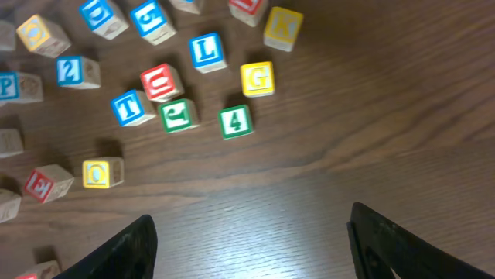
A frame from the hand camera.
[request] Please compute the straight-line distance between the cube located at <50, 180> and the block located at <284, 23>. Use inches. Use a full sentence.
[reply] The distance separating the cube located at <50, 180> and the block located at <284, 23> is roughly 12 inches.
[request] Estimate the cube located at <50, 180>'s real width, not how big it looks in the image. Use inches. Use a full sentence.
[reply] The breadth of the cube located at <50, 180> is about 2 inches.
